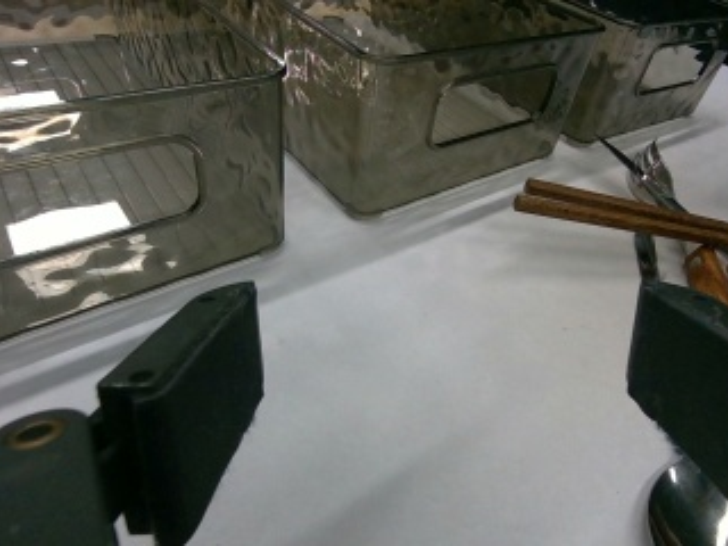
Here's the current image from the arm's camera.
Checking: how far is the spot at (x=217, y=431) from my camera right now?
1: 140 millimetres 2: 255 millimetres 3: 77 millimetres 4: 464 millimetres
3
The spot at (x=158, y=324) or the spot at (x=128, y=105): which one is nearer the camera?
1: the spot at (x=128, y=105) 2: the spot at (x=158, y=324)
1
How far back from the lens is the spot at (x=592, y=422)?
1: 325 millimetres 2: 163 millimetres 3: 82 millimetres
2
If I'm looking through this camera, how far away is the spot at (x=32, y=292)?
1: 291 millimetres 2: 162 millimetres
2
